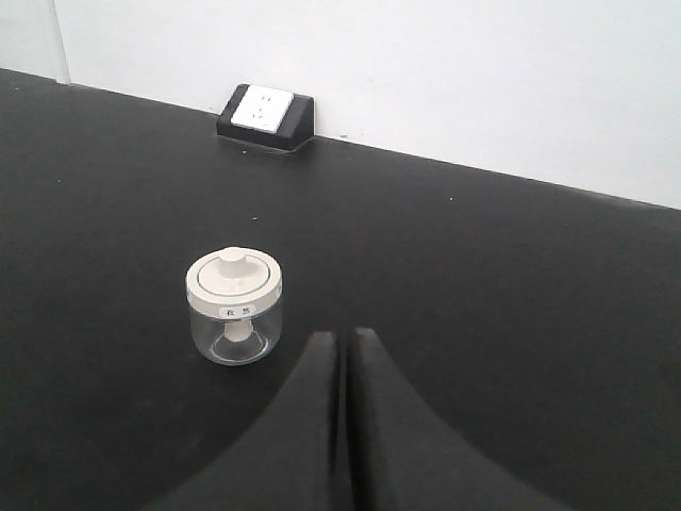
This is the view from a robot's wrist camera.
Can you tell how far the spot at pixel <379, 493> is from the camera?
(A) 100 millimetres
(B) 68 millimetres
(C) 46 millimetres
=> (B)
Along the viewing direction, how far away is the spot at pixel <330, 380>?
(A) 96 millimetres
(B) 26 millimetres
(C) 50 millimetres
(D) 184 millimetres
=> (A)
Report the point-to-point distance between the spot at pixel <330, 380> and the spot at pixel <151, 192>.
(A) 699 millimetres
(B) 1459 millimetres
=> (A)
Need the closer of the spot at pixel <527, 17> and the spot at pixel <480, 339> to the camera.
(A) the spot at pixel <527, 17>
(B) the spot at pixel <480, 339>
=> (B)
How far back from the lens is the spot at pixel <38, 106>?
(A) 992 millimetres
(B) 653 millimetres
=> (A)
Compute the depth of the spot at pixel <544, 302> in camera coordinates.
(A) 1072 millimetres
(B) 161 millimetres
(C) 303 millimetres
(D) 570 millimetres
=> (D)
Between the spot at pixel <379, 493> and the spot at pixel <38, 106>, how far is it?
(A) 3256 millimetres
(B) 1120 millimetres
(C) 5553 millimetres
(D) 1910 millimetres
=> (B)
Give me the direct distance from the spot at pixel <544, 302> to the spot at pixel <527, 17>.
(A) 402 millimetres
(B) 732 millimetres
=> (A)
